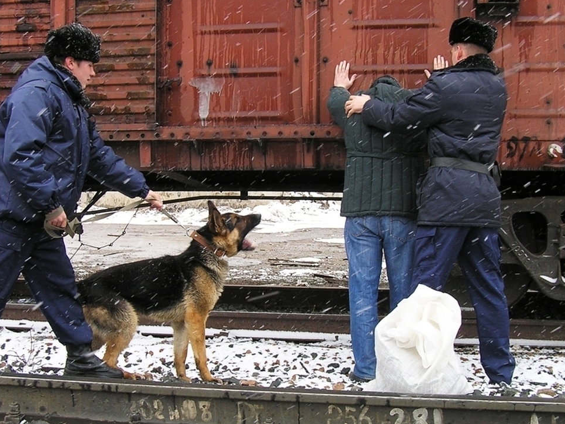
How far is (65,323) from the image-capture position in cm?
329

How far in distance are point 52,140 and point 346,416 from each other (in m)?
2.17

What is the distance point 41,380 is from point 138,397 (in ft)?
1.66

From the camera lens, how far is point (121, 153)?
485 centimetres

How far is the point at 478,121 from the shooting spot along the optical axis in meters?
3.37

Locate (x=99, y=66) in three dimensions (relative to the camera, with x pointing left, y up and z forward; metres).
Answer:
(1.55, 1.23, 4.79)

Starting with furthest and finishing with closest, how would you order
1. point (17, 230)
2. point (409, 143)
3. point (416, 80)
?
1. point (416, 80)
2. point (409, 143)
3. point (17, 230)

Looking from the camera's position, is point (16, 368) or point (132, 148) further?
point (132, 148)

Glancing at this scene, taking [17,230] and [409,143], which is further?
[409,143]

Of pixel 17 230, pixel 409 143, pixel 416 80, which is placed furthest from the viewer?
pixel 416 80

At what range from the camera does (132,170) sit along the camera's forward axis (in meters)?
3.65

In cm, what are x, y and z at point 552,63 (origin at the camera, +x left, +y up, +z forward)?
(-207, 114, 432)

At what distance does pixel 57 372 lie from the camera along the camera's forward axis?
3755mm

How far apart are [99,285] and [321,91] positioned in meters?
2.25

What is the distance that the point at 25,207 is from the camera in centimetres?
305

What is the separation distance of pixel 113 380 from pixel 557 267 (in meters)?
3.39

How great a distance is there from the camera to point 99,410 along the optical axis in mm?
2715

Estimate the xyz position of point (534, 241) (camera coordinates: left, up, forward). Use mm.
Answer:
(-2132, -251, 4746)

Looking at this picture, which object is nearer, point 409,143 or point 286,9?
point 409,143

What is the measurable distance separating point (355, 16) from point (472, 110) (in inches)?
61.9

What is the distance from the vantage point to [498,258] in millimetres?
3496

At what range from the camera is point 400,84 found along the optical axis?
443 centimetres

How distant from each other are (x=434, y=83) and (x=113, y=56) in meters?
2.78
